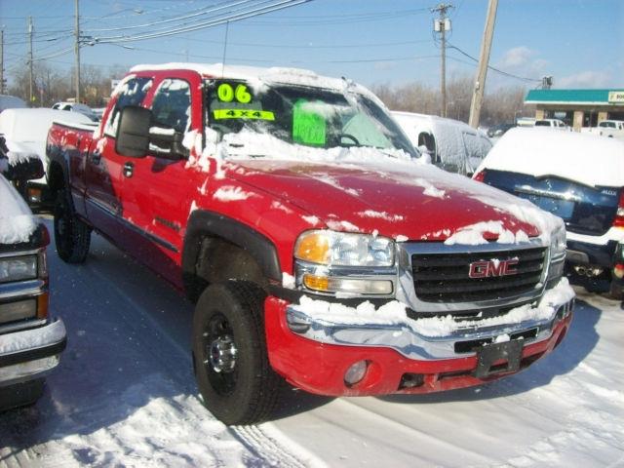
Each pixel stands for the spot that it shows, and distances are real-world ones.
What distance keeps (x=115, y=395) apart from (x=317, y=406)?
1.15 meters

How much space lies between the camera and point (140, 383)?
3.57m

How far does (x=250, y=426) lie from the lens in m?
3.15

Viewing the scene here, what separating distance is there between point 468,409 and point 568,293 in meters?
0.90

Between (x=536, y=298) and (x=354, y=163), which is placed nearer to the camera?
(x=536, y=298)

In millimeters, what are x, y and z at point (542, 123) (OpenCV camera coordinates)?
(15357, -7370, 40000)

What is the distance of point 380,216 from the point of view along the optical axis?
109 inches

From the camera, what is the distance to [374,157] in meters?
4.14

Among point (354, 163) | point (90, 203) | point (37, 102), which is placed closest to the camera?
point (354, 163)

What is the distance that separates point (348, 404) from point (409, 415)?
0.37m

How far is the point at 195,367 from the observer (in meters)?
3.37

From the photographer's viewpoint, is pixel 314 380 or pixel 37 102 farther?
pixel 37 102

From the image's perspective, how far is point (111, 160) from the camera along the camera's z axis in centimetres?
483

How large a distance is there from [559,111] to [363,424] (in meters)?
58.1

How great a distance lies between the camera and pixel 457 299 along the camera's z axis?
2865 millimetres

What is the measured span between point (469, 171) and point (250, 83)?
30.2 ft

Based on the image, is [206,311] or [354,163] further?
[354,163]

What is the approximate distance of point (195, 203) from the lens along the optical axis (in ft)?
11.6

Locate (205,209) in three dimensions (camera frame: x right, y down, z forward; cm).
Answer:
(-60, -14, 339)

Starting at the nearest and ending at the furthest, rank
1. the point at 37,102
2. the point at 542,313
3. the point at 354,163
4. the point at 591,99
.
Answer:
the point at 542,313 → the point at 354,163 → the point at 591,99 → the point at 37,102

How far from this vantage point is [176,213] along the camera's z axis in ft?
12.4

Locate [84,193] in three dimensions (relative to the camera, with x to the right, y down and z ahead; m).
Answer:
(-2.08, -0.37, 5.48)

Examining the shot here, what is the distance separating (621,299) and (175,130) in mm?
4996
